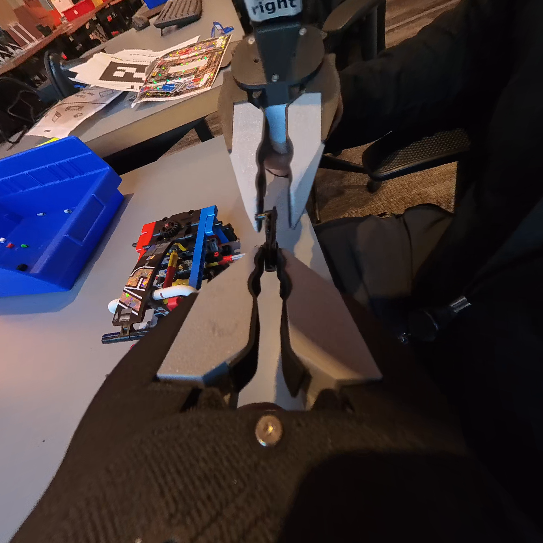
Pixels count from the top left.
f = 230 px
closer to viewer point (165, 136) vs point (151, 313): point (151, 313)
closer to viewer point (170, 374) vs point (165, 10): point (170, 374)
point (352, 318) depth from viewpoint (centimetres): 8.3
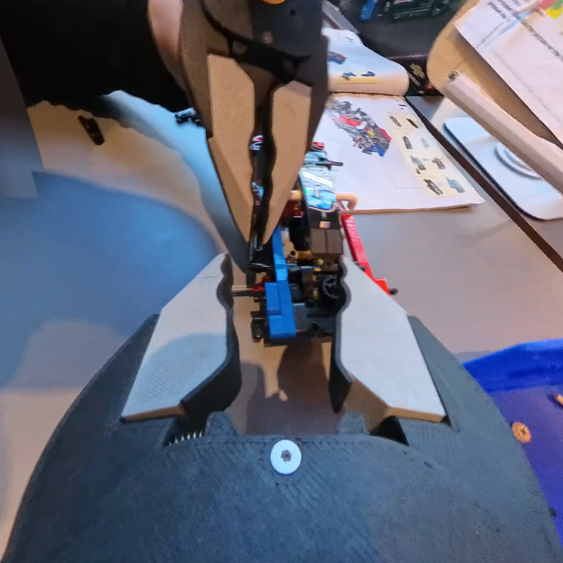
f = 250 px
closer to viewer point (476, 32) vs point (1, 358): point (1, 358)
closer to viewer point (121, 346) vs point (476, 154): point (121, 346)
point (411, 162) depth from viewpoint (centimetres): 34.3
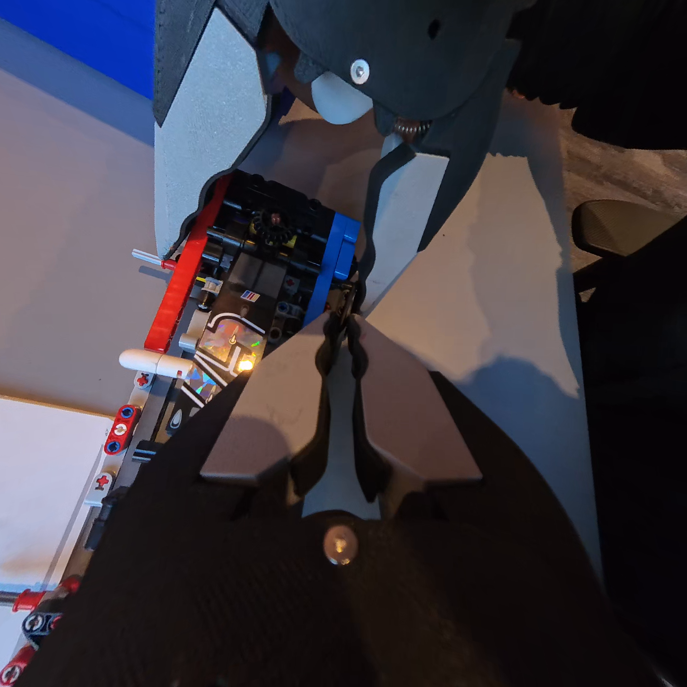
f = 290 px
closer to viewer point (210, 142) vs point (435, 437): point (435, 437)
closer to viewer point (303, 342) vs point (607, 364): point (303, 342)
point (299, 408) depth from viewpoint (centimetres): 8.1
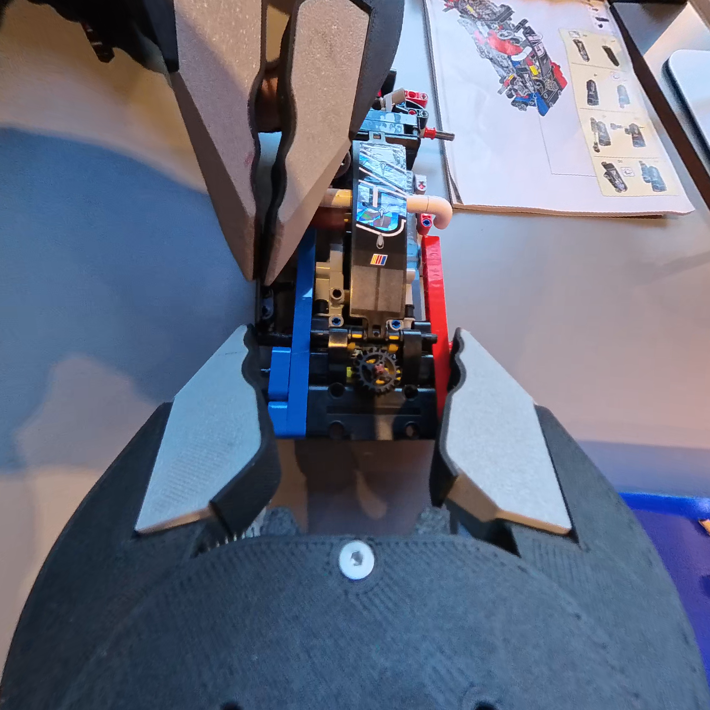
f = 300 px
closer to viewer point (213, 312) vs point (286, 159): point (286, 159)
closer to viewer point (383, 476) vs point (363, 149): point (363, 149)
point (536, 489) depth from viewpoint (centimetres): 6.5
